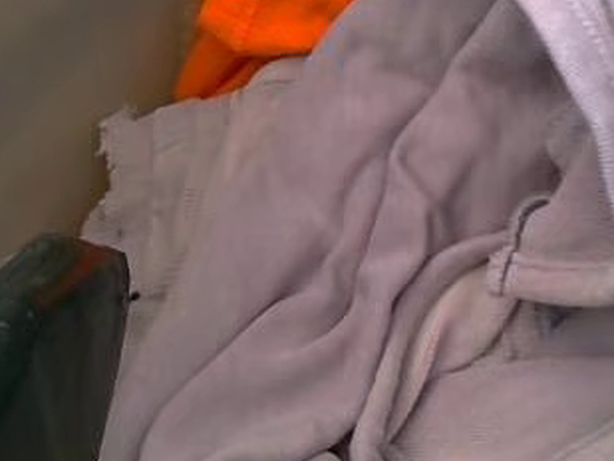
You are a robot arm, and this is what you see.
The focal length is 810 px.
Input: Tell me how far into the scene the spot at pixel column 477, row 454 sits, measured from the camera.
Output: It's roughly 7.7 inches from the lens.
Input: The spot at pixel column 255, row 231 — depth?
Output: 8.9 inches.
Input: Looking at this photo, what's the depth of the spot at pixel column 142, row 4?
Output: It's roughly 10.4 inches from the lens.
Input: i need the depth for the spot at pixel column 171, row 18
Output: Looks like 10.8 inches.
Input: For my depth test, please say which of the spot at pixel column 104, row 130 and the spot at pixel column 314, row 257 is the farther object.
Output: The spot at pixel column 104, row 130 is further.
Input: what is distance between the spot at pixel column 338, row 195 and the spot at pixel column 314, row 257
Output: 0.7 inches or so.
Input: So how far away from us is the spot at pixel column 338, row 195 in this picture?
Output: Maybe 8.8 inches.
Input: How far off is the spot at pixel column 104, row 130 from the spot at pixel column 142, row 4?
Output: About 1.8 inches, straight-line.
